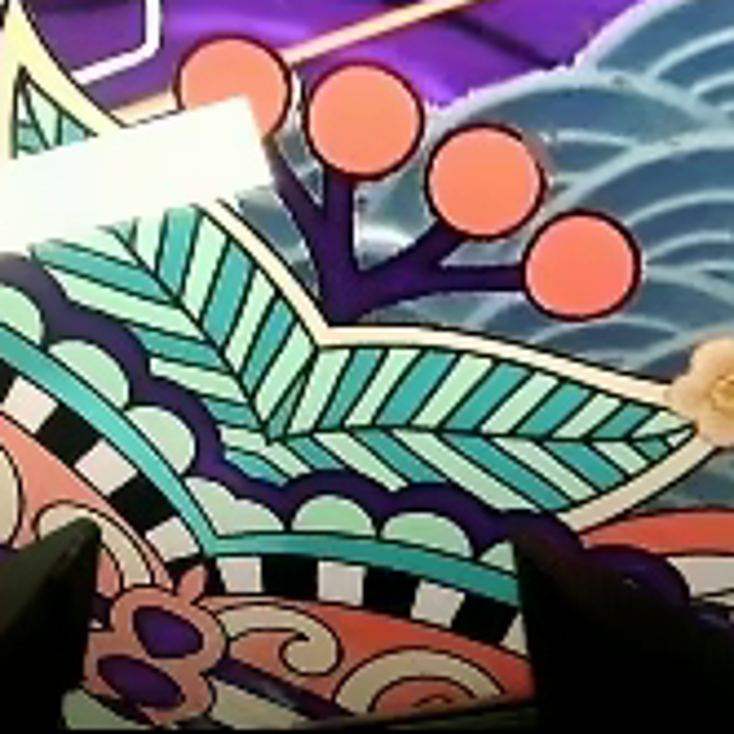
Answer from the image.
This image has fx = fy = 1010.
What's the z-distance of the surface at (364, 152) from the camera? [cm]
28 cm
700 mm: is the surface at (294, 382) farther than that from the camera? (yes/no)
no
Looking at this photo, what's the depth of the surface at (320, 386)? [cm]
31 cm
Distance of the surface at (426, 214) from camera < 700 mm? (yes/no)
yes
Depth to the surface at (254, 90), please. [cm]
27 cm
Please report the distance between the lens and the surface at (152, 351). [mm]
310 mm
